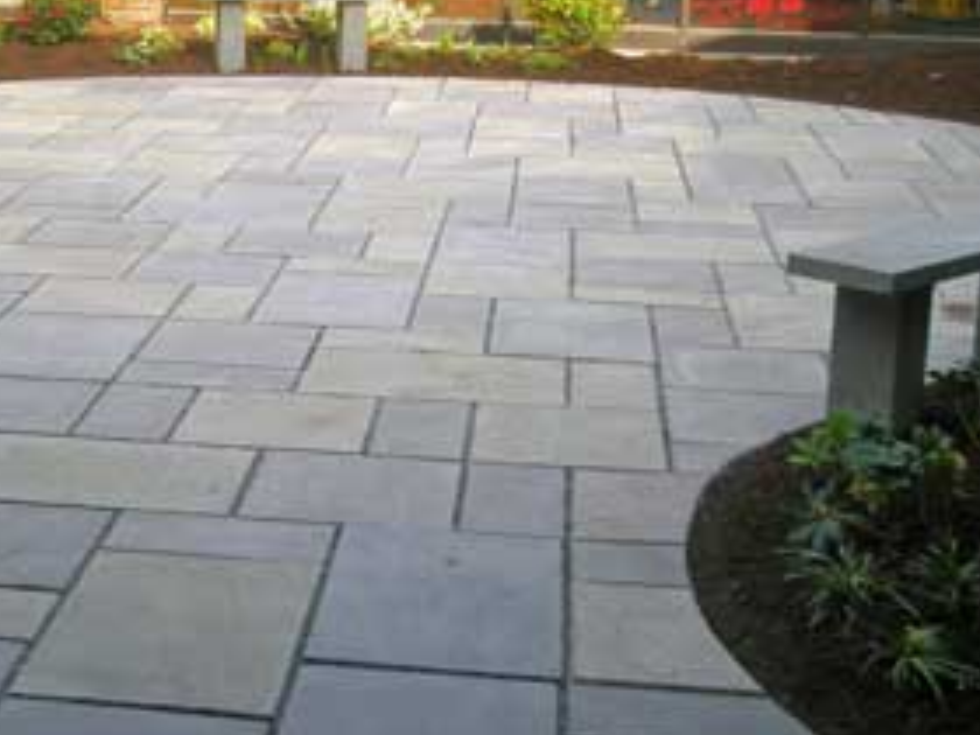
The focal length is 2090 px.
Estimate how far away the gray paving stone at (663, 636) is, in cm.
405.5
